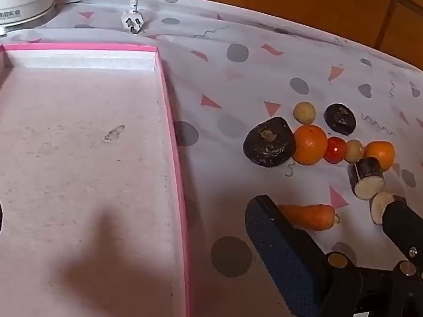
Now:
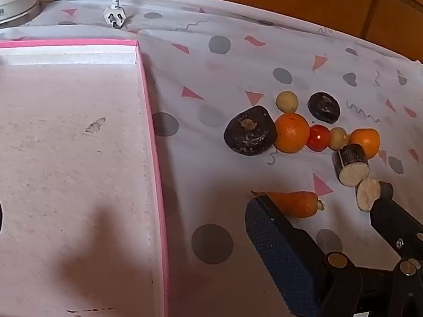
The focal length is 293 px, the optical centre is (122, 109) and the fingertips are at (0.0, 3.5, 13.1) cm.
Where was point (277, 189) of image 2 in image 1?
[295, 202]
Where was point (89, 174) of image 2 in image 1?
[109, 184]
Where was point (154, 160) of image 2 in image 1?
[176, 170]
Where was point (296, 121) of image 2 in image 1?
[315, 133]
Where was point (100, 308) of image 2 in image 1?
out of view
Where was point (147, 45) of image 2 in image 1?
[166, 51]
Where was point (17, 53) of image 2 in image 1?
[34, 55]
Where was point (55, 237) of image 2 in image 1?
[73, 247]
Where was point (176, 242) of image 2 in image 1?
[195, 254]
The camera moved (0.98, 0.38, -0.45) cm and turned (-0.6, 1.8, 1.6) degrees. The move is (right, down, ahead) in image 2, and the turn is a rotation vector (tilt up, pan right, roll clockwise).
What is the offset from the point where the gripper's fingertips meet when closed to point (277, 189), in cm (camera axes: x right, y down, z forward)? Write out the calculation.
Same point in image 1: (295, 202)
Lens distortion: too large to triangulate
Depth ≈ 21.3 cm
Right of the camera ≈ 13.0 cm
Down from the camera ≈ 6.7 cm
Offset = (right, down, depth) - fingertips = (13.0, 6.7, 21.3) - (0.0, 3.5, 13.1) = (13.0, 3.2, 8.2) cm
If I closed now, would that point be between the fingertips? no
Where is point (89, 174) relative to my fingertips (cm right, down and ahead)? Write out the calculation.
Same point in image 1: (109, 184)
Lens distortion: small
Corrected for the turn = (109, 184) rotated by (0.6, -1.8, -1.6) degrees = (102, 181)
Shift in x = 102 - 89 = 13 px
Pixels from centre = 102 - 122 = -20 px
Depth = (focal length * move right - pixels from centre * move ahead) / shift = (293 * 0.98 - (-20) * (-0.45)) / 13 = (287.14 - 9) / 13 = 278.14 / 13 = 21.4 cm
Right of the camera ≈ -2.5 cm
Down from the camera ≈ 4.9 cm
Offset = (right, down, depth) - fingertips = (-2.5, 4.9, 21.4) - (0.0, 3.5, 13.1) = (-2.5, 1.4, 8.3) cm
If I closed now, would that point be between the fingertips? no
